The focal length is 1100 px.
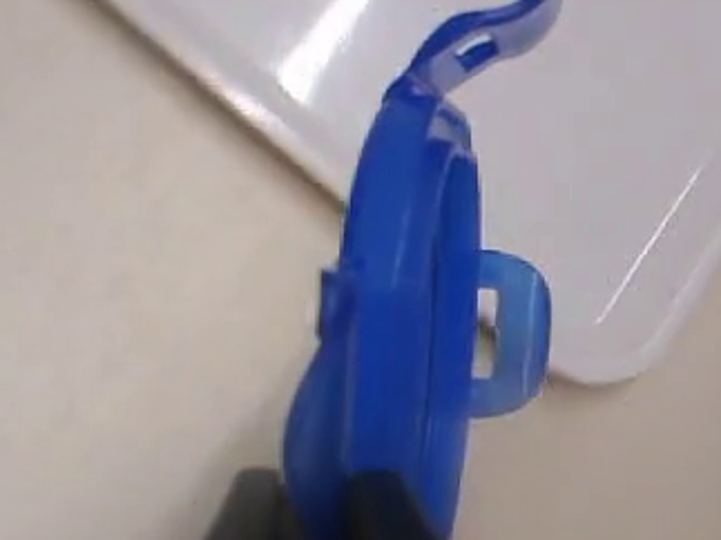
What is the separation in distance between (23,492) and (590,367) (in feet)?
0.53

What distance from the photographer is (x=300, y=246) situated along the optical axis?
302mm

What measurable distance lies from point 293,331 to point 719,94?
0.17m

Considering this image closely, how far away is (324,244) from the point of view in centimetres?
30.5

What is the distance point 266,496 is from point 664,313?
0.24 metres

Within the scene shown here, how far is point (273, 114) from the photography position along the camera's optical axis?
1.008ft

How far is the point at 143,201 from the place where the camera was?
293 mm

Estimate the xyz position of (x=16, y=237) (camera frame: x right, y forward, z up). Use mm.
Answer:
(-88, 280, 8)

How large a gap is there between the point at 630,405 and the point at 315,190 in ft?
0.37

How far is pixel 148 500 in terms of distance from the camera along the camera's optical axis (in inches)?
10.70

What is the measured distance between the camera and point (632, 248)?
33.5 centimetres

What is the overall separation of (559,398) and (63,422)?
0.14 metres

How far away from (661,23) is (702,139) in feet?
0.13

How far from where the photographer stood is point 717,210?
34.7cm

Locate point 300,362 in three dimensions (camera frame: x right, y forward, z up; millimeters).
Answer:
(-16, 293, -25)

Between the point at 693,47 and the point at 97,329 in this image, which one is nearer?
the point at 97,329

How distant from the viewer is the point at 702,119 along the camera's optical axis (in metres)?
0.35

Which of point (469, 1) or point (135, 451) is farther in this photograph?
point (469, 1)

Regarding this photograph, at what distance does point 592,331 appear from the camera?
1.061 ft

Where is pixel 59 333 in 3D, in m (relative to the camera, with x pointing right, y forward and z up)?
(-0.076, 0.277, -0.016)
